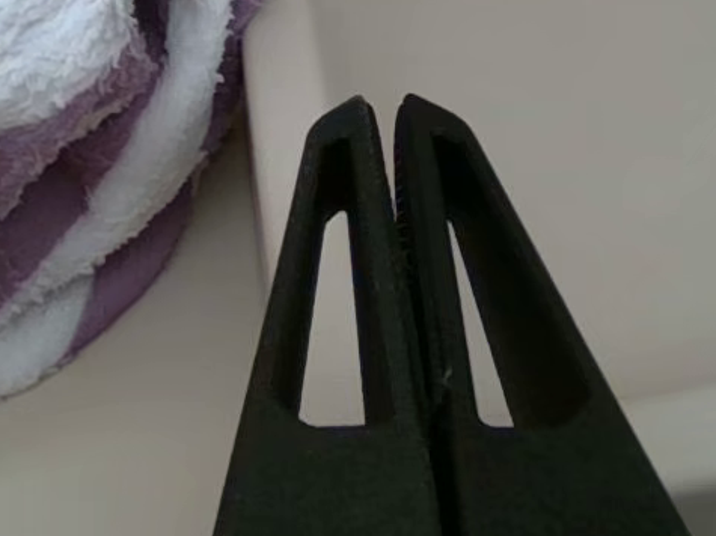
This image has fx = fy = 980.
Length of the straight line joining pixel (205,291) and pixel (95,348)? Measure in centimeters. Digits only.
2.8
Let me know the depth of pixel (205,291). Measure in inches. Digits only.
9.1
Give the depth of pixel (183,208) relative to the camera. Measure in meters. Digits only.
0.238
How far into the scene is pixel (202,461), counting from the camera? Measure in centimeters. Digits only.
20.6
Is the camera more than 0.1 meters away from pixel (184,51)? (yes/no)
Yes.
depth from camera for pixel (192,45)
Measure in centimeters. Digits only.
18.1
